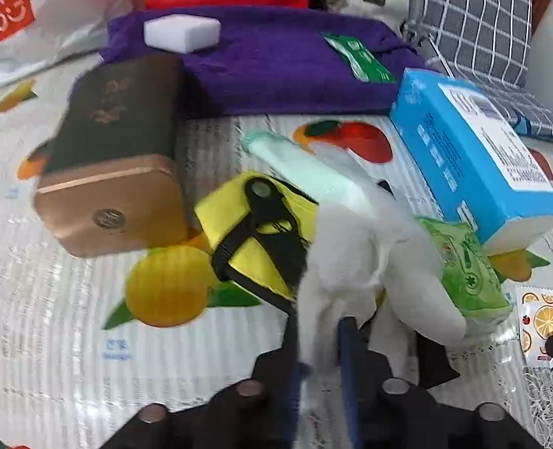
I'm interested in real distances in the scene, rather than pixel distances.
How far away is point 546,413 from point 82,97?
14.68 inches

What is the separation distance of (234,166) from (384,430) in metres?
0.191

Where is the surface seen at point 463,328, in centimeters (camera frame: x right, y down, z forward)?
(8.2, 4.6, 11.7)

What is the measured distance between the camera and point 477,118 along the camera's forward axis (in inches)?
7.78

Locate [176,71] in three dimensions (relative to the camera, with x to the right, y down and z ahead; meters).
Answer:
(-0.068, -0.101, 0.184)

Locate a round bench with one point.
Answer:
(42,352)

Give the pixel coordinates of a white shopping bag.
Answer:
(27, 3)

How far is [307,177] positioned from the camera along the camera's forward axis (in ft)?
0.500

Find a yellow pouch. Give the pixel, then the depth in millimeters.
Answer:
(243, 234), 159 millimeters

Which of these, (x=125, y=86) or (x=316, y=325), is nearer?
(x=316, y=325)

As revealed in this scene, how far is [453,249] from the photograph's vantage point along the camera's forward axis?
154 mm

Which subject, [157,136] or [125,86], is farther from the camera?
[125,86]

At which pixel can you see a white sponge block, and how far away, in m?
[182, 34], 0.271 m

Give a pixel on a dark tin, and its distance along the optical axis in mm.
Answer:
(114, 162), 132 mm

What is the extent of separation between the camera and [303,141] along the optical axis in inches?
9.47

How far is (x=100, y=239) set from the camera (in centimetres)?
15.9

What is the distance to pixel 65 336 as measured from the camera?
0.461 ft

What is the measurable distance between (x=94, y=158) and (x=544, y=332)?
304 mm

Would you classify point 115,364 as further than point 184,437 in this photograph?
Yes

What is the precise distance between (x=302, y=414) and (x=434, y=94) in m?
0.235

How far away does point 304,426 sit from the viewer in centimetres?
12.9

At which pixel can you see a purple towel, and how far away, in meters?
(273,60), 0.311 meters

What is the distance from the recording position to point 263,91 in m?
0.234
